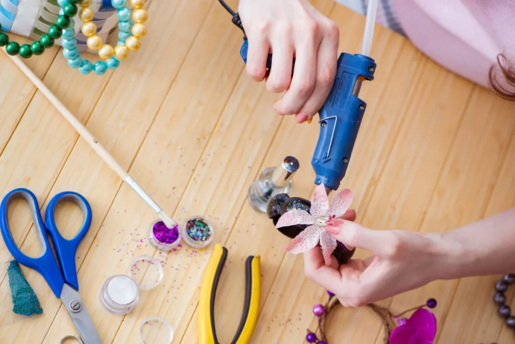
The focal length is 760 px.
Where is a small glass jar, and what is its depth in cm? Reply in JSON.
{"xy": [119, 294], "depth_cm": 67.2}
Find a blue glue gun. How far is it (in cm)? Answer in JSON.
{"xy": [338, 117], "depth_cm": 59.6}
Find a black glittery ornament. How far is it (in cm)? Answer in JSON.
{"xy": [294, 231], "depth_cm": 63.7}
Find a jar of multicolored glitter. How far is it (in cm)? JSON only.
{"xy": [197, 232], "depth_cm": 69.8}
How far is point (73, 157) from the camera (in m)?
0.694
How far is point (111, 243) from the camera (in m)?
0.688
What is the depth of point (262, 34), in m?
0.579
